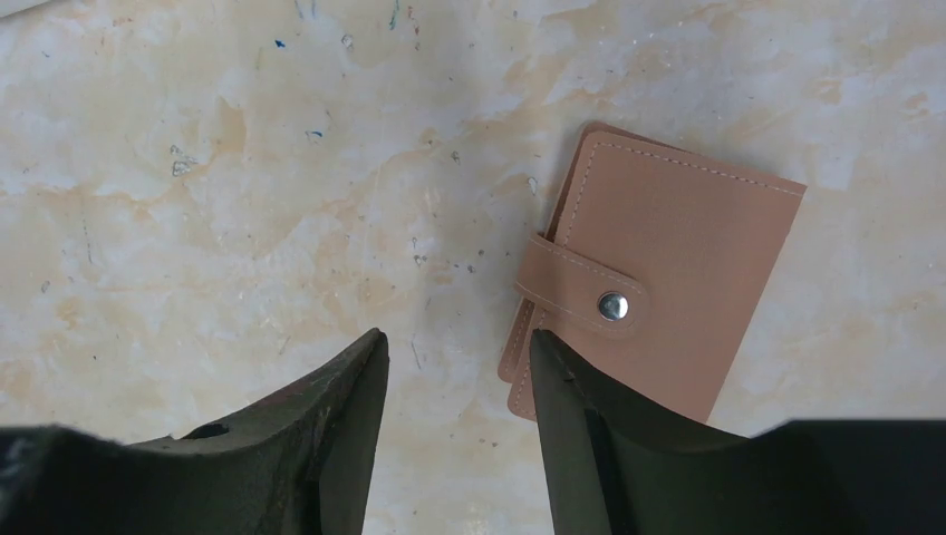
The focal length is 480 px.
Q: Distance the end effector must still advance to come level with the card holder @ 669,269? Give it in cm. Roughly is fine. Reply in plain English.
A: Along the gripper's pointing direction, the card holder @ 669,269 lies ahead of the fingertips by 2 centimeters.
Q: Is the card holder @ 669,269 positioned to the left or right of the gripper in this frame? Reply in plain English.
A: Compared with the jaws, the card holder @ 669,269 is off to the right.
